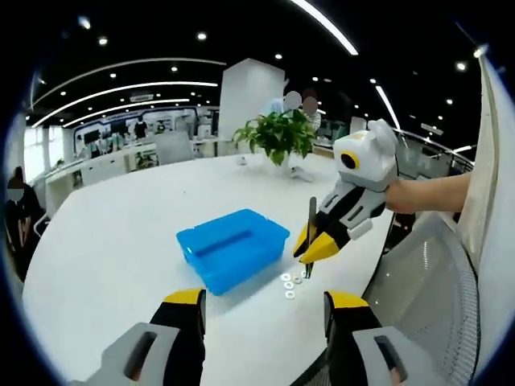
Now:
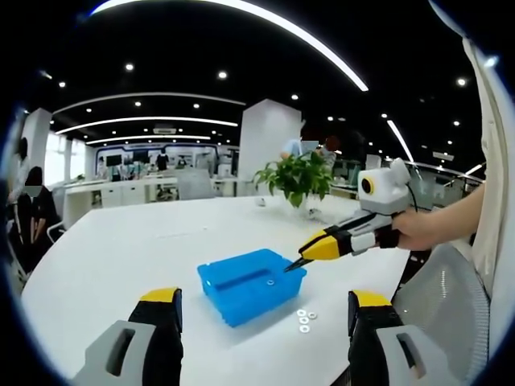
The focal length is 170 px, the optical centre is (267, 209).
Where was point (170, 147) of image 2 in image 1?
[148, 114]
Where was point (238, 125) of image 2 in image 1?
[218, 85]
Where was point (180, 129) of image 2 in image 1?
[158, 94]
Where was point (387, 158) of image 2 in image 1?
[372, 120]
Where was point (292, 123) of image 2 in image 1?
[275, 82]
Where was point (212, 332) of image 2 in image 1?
hidden
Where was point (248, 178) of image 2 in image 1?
[228, 137]
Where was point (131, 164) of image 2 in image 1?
[109, 137]
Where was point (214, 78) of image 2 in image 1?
[193, 40]
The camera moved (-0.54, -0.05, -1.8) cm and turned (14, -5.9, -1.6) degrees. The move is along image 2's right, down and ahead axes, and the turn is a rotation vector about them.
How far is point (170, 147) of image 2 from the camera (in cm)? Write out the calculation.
Same point in image 1: (148, 114)
Lens distortion: too large to triangulate
Depth by eye ≈ 444.2 cm
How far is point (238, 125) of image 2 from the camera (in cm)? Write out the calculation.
Same point in image 1: (218, 85)
Lens distortion: too large to triangulate
Depth by eye ≈ 451.6 cm
